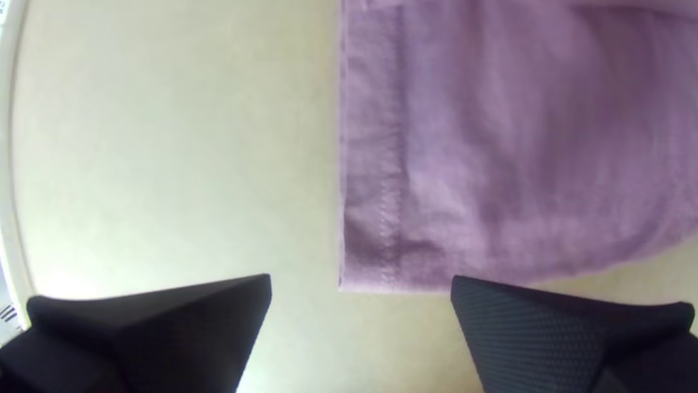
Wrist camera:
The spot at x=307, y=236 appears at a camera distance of fifteen centimetres.
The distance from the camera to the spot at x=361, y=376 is fifteen centimetres.
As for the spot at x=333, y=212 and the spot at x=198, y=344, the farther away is the spot at x=333, y=212.
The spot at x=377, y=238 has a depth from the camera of fourteen centimetres.
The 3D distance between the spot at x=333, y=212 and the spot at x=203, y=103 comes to eight centimetres.
